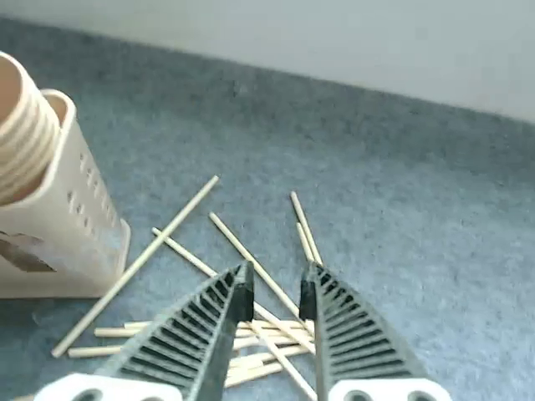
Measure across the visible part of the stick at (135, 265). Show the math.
Actual size ≈ 19.7 cm
Opposite edges: (53, 356), (217, 177)
Size in pixels = sqrt((217 - 53)^2 + (356 - 177)^2) = 243 px
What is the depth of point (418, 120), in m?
0.46
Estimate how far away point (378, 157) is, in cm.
41.9
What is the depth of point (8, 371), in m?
0.27
